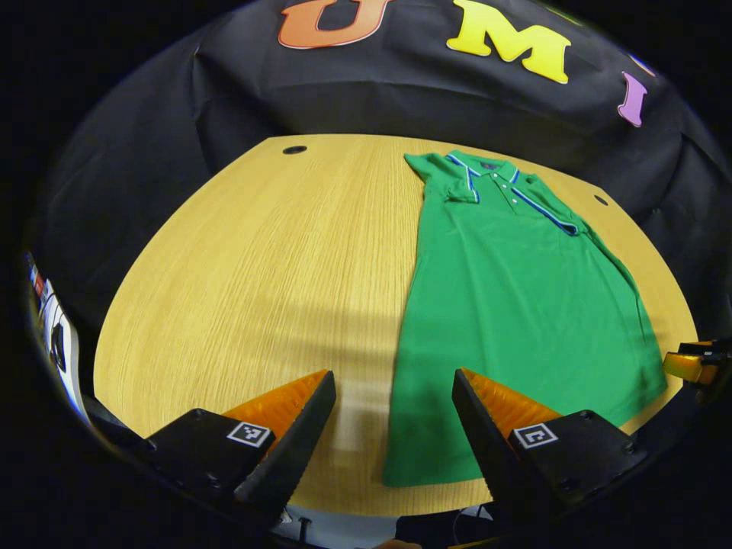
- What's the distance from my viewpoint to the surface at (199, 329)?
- The surface at (199, 329) sits about 18.6 centimetres away.
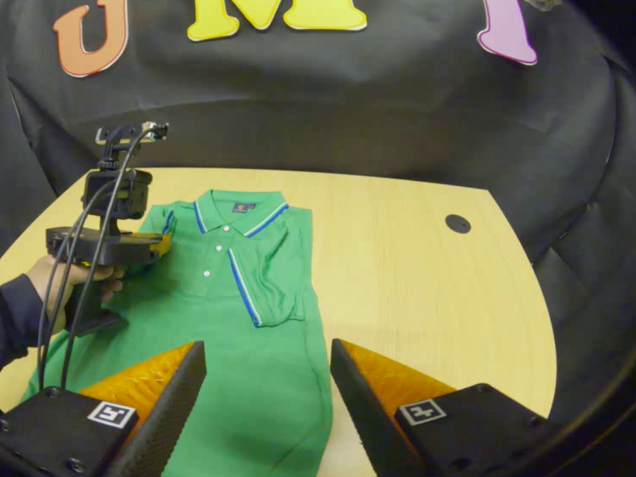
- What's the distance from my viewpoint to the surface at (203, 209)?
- The surface at (203, 209) sits about 47.7 centimetres away.
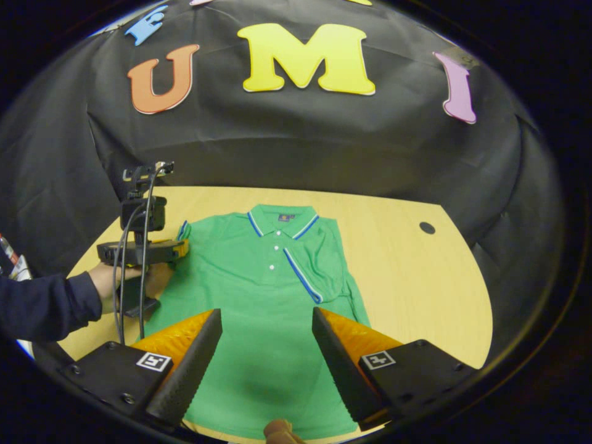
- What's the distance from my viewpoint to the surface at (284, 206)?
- The surface at (284, 206) sits about 54.0 centimetres away.
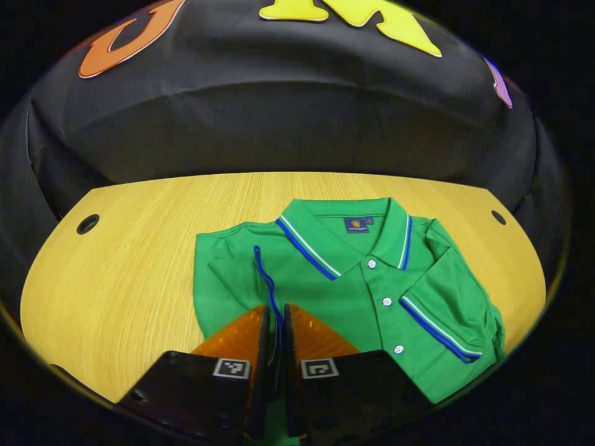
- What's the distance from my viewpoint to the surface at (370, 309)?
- The surface at (370, 309) sits about 14.1 centimetres away.
